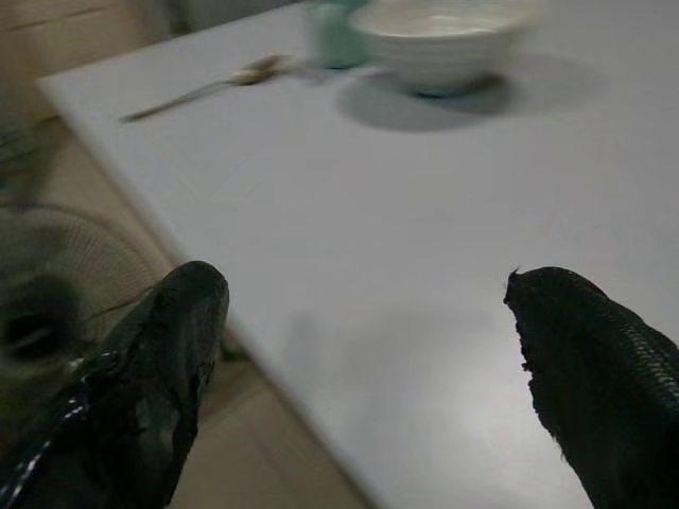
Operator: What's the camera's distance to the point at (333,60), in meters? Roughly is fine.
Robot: 0.48m.
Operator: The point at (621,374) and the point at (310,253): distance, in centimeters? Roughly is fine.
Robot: 20cm.
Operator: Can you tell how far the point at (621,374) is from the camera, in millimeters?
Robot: 65mm.
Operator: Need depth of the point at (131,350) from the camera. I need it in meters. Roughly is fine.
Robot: 0.06m.
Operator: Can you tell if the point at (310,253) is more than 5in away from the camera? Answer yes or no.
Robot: Yes.
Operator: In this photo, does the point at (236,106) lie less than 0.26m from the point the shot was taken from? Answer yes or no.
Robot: No.
